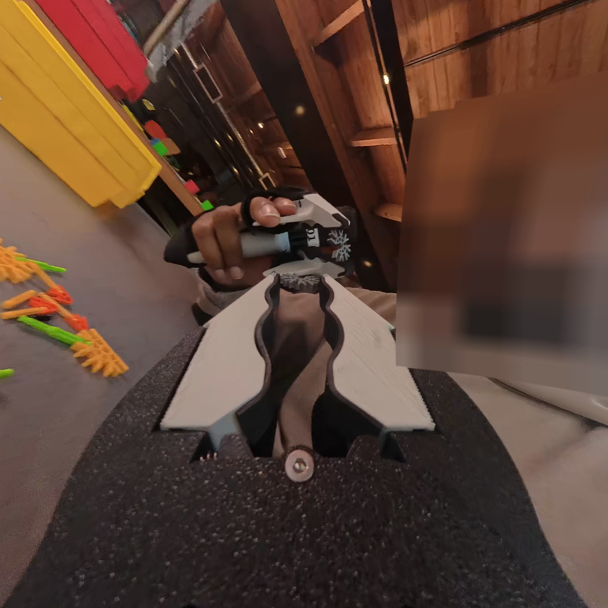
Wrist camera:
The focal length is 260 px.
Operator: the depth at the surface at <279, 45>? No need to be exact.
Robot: about 323 cm
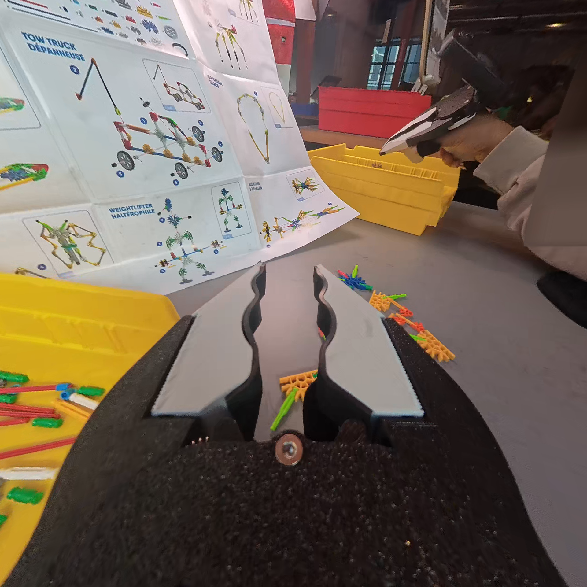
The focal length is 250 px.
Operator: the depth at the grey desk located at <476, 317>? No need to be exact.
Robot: about 30 cm
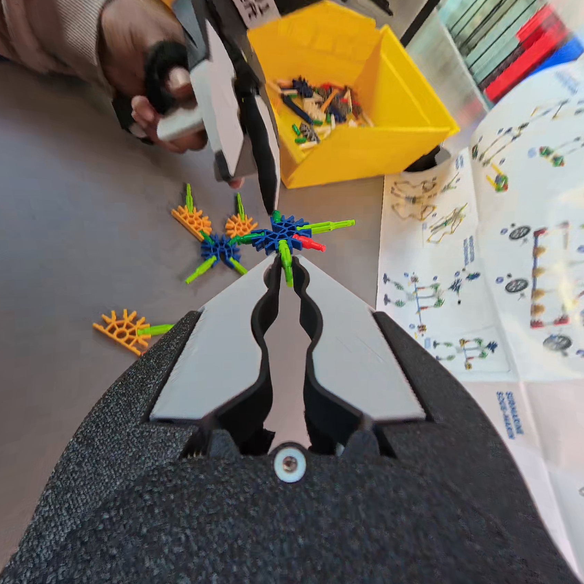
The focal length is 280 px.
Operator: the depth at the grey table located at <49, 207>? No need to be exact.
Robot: about 21 cm
